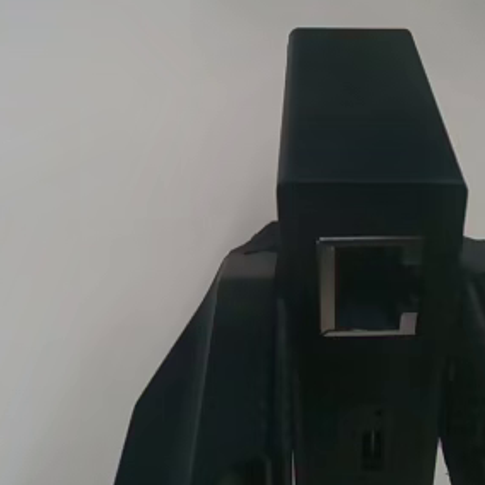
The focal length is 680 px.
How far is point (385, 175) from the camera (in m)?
0.070
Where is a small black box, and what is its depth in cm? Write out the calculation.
Position in the image: (369, 185)
Endpoints: (279, 272), (460, 272)
Apparent size = 460 - 279 = 181 px
Physical size ≈ 1.9 cm
Distance from the camera = focal length * physical size / apparent size = 680 * 1.9 / 181 = 7.1 cm
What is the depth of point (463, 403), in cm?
7.3
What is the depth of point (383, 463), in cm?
8.3
